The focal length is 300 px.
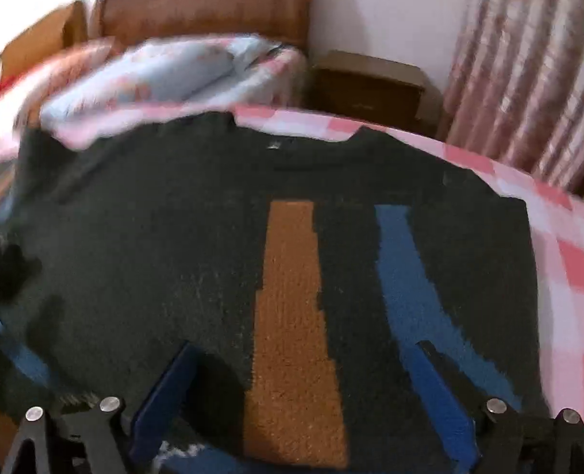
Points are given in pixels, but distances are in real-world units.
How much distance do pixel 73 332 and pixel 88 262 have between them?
0.161ft

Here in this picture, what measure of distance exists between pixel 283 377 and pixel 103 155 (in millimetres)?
263

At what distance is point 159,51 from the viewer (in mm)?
890

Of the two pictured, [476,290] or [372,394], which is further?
[476,290]

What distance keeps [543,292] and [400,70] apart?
1.367m

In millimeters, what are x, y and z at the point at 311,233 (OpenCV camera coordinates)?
(11, -2, 171)

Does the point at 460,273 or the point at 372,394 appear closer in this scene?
the point at 372,394

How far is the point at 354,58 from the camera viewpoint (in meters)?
1.260

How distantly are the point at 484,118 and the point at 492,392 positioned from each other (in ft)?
3.346

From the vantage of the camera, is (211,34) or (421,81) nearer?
(421,81)

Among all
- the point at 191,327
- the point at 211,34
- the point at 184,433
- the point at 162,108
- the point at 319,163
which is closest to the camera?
the point at 184,433

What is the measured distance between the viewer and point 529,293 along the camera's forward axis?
0.133m

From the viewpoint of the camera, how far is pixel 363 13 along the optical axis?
117.1cm

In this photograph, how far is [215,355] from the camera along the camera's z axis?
0.405 ft

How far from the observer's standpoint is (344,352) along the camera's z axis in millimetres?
123

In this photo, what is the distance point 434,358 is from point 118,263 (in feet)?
0.570

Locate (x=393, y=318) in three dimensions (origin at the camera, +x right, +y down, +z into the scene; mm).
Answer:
(48, 38, 133)

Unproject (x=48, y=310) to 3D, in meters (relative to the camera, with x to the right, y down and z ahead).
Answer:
(-0.153, 0.041, 0.136)

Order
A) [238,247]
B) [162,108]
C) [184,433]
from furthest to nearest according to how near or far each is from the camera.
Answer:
1. [162,108]
2. [238,247]
3. [184,433]

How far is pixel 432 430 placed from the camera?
0.097 meters

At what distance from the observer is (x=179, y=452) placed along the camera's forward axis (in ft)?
0.306

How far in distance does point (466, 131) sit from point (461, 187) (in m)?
1.029

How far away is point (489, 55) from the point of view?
0.745m
